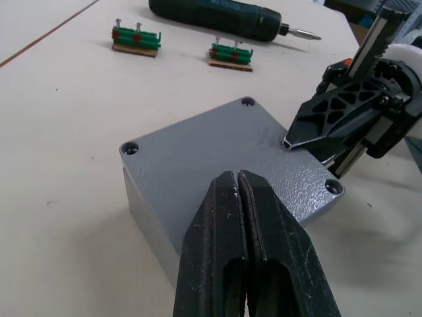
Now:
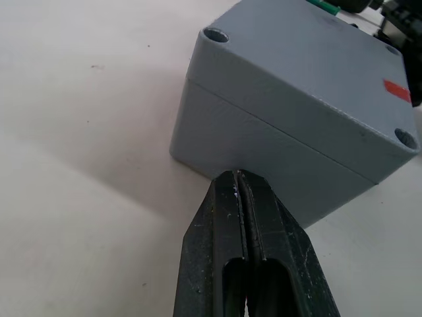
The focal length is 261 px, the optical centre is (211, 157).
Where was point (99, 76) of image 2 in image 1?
[61, 211]
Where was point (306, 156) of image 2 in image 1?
hidden
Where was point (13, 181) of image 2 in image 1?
out of view
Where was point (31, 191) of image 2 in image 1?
out of view
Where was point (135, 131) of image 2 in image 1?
[108, 258]
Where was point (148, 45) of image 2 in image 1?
[95, 157]
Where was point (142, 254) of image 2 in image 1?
out of view
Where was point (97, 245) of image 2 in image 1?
out of view
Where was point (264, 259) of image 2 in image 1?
on the gripper
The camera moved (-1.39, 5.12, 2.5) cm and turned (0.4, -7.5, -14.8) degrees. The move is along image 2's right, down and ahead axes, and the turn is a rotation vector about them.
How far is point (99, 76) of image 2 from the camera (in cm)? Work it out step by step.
In image 1: (61, 211)
Lens distortion: small
With the camera's turn undone = (61, 211) rotated by (-0.4, 7.5, 14.8) degrees = (95, 176)
Parallax in y = 176 − 76 = 100 px
Pixels from centre = 176 − 157 = 19 px
Depth = (focal length × move down − pixels from centre × move ahead) ÷ parallax = (261 × 5.12 − 19 × 2.5) ÷ 100 = (1336.32 − 47.5) ÷ 100 = 1288.82 ÷ 100 = 12.9 cm
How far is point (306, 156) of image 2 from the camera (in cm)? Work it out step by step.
In image 1: hidden, so can't triangulate
Depth ≈ 8.1 cm
